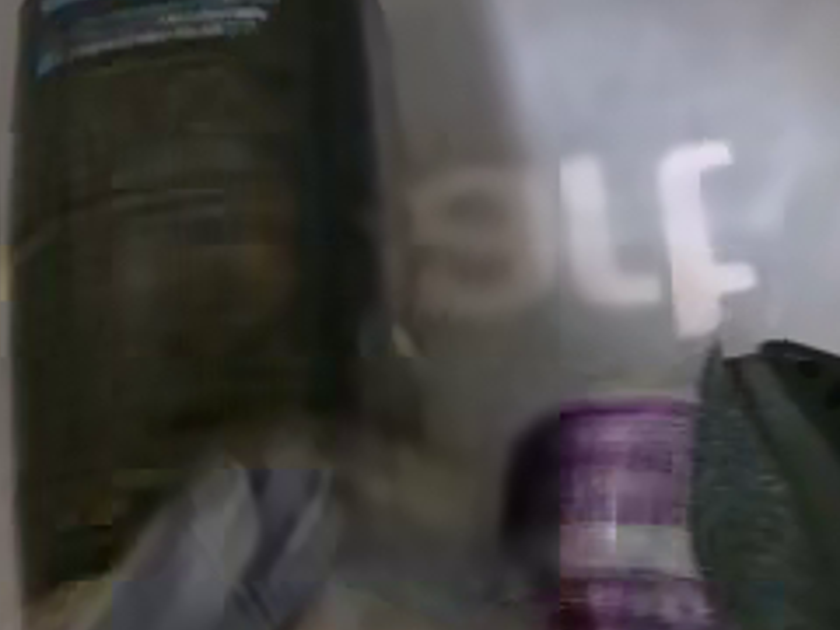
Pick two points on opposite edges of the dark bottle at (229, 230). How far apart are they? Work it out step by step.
True size ≈ 6.2 cm
Opposite edges: (7, 241), (385, 224)
Size in the image = √((385 − 7)² + (241 − 224)²) = 378 px
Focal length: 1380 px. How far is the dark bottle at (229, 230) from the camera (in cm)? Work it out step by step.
Distance = focal length × true size / size in the image = 1380 × 6.2 / 378 = 22.6 cm
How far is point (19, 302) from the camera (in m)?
0.223
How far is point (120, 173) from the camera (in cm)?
21.8
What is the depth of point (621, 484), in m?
0.188
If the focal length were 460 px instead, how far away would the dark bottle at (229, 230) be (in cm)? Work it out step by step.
Distance = focal length × true size / size in the image = 460 × 6.2 / 378 = 7.5 cm
